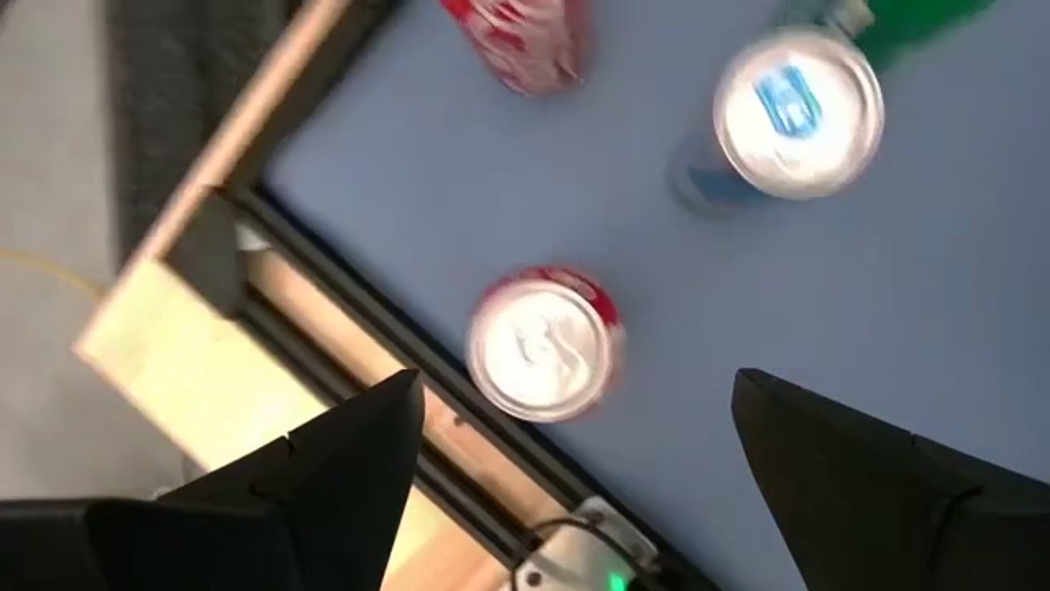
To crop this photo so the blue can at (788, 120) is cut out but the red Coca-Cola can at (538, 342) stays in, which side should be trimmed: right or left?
Right.

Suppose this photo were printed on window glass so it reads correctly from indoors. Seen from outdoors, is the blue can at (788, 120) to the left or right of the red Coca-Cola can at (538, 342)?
Left.

